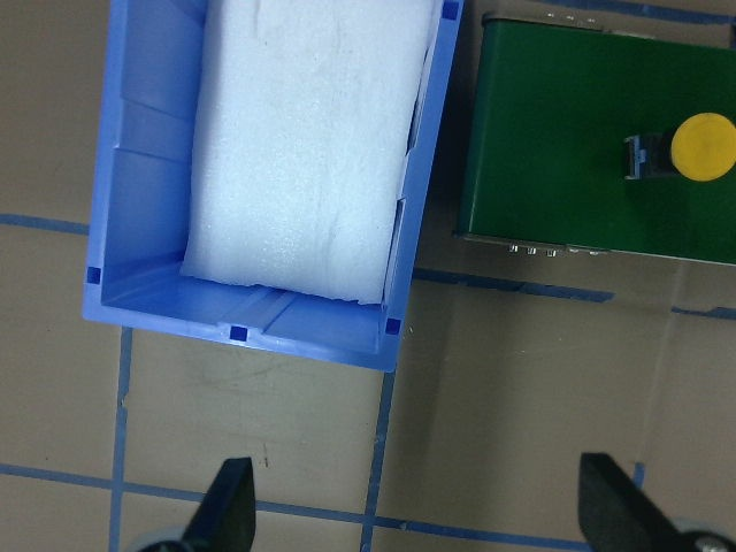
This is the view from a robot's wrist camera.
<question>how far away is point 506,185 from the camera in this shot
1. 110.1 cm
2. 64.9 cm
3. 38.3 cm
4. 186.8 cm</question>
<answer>3</answer>
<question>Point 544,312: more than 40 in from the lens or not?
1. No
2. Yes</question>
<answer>1</answer>
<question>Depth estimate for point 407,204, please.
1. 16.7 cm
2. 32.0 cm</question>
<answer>2</answer>
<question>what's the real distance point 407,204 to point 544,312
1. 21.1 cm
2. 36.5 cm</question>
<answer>1</answer>
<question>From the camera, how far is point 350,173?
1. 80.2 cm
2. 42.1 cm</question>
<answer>2</answer>
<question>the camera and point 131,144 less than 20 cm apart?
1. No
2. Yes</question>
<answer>1</answer>
